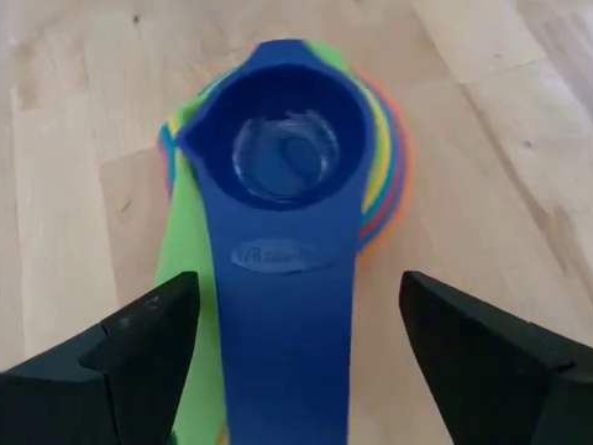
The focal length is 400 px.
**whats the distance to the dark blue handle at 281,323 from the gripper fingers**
0.4 in.

